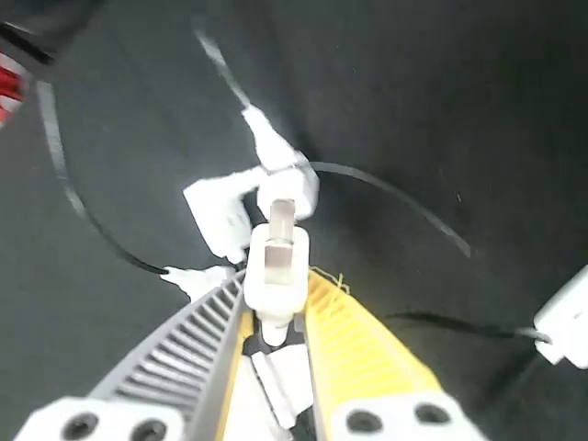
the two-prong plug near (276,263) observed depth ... 0.110 metres
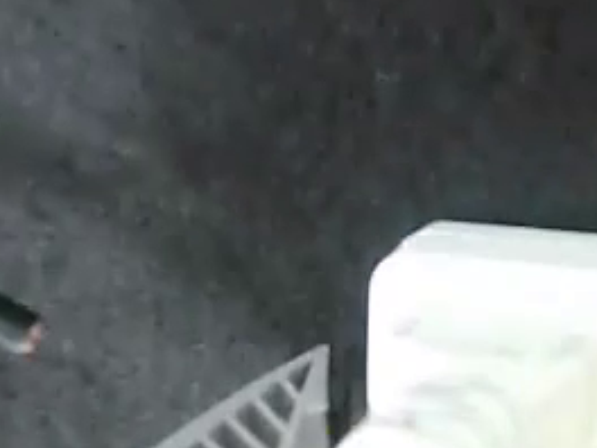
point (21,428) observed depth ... 0.140 metres
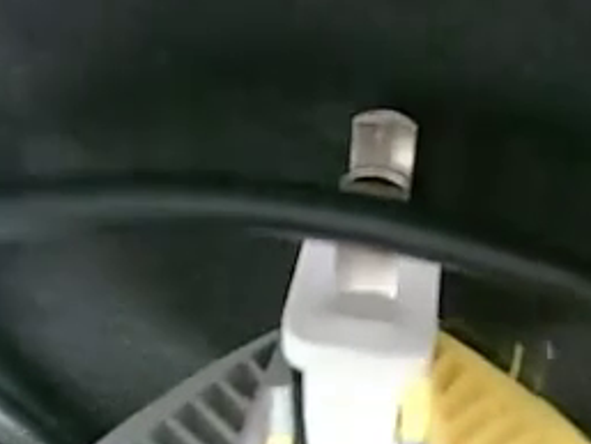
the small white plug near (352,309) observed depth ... 0.103 metres
